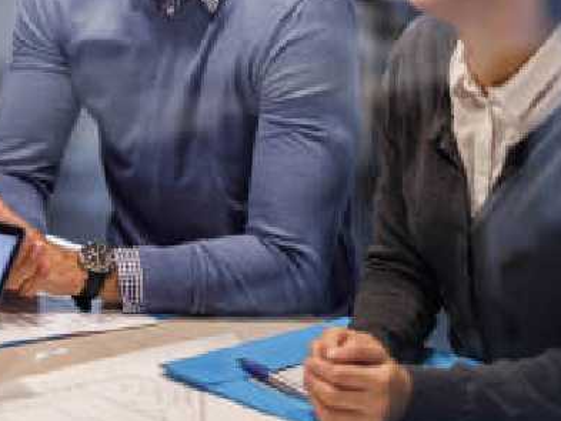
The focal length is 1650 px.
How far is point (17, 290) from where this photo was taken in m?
1.75

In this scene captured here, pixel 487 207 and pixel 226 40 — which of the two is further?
pixel 226 40

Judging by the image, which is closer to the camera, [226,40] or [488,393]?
[488,393]

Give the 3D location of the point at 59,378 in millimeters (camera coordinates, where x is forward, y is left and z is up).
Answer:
(1537, 206, -157)

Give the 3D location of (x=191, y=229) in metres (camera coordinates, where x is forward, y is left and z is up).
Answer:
(2.04, 0.11, -0.02)

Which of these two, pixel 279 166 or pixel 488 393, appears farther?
pixel 279 166

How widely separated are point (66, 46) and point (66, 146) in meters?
0.13

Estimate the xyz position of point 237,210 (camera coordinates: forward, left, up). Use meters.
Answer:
(1.98, 0.05, 0.00)

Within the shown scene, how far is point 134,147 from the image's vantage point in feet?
6.81

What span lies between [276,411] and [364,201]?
91 centimetres

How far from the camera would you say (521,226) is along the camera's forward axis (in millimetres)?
1658

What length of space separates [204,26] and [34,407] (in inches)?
27.7

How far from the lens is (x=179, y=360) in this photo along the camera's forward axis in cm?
160

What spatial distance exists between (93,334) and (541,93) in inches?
19.9

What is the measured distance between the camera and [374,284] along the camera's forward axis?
174cm

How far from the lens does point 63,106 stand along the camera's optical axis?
208 centimetres

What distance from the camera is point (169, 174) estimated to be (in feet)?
6.75

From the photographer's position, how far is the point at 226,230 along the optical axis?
198cm

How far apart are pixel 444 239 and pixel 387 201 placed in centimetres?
9

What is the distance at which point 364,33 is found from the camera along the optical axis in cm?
272

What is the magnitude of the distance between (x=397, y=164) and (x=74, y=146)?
0.50m
